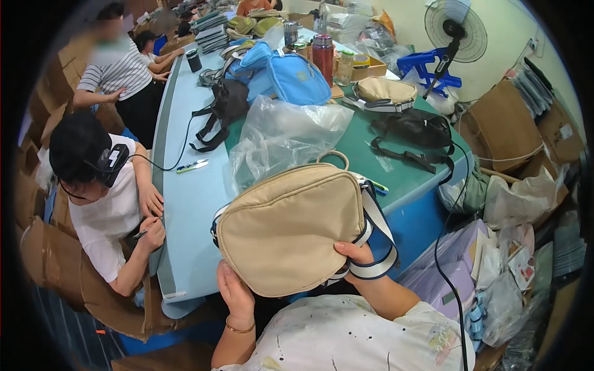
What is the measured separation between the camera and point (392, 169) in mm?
515

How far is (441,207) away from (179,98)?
6.412 feet

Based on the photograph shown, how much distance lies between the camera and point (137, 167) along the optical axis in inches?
18.80

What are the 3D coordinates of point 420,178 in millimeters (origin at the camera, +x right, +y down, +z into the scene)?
(359, -47, 503)

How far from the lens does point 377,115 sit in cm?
59.9

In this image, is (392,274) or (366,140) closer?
(366,140)

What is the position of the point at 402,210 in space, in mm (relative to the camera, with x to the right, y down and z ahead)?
(702, 115, 1214)

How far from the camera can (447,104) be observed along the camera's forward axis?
3.740ft

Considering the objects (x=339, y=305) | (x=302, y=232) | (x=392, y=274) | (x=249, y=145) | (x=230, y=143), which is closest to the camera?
(x=302, y=232)

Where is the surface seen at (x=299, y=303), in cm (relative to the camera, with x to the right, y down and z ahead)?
(-1.3, 29.4, 44.9)

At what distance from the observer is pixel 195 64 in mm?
834

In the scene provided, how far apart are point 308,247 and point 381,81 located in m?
0.705

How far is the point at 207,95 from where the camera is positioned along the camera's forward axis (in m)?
0.705

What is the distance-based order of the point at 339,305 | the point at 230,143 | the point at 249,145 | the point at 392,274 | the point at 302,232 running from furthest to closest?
the point at 392,274, the point at 230,143, the point at 249,145, the point at 339,305, the point at 302,232

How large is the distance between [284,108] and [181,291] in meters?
0.576

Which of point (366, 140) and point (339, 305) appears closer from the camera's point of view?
point (339, 305)

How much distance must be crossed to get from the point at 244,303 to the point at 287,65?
2.117ft

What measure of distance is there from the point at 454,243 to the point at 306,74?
1.109 meters

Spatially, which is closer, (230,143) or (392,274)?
(230,143)

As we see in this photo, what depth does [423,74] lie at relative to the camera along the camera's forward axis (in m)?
1.172

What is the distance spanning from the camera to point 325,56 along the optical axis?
56.8cm

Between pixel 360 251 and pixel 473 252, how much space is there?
846 millimetres

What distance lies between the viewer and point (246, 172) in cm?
51.4
